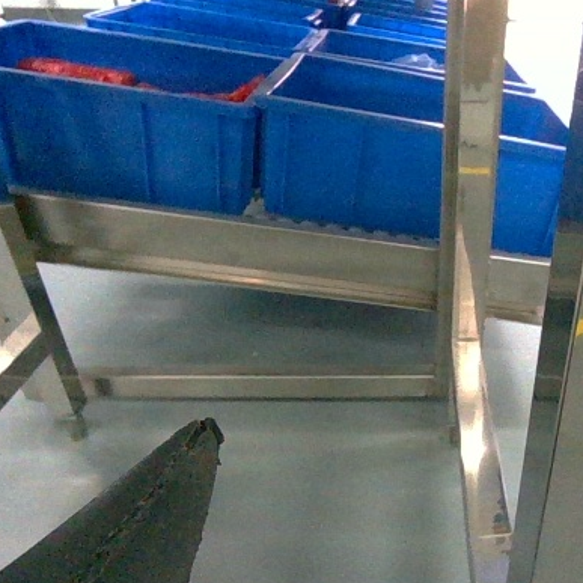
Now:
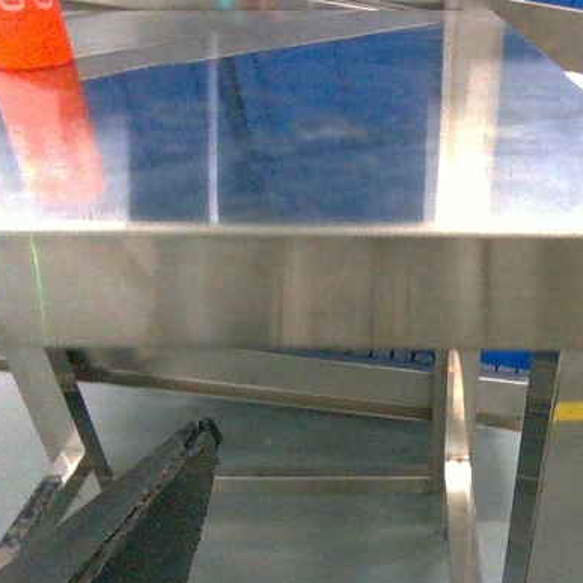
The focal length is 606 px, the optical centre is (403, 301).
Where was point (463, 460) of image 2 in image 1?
[474, 341]
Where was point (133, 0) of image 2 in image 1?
out of view
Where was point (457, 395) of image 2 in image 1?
[467, 257]
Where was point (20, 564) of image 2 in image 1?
on the gripper
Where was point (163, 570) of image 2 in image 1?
on the gripper
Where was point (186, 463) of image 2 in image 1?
on the gripper
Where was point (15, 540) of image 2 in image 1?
out of view
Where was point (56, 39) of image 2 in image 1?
out of view
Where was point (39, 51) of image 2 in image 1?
out of view
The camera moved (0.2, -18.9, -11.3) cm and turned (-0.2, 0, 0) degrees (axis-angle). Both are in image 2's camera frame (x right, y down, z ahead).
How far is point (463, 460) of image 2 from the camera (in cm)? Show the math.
Same point in image 1: (474, 341)
Lens distortion: small
Corrected for the turn = (474, 341) rotated by (0.2, 0, 0) degrees = (474, 339)
Disparity in y = 339 - 460 = -121 px
Pixels from centre = 339 - 301 = 38 px
Depth = (focal length * move down - pixels from centre * move ahead) / disparity = (606 * (-18.9) - 38 * (-11.3)) / (-121) = (-11453.4 - (-429.4)) / (-121) = -11024 / (-121) = 91.1 cm
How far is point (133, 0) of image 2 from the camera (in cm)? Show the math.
Same point in image 1: out of view, so can't triangulate
Depth by eye: about 64.8 cm
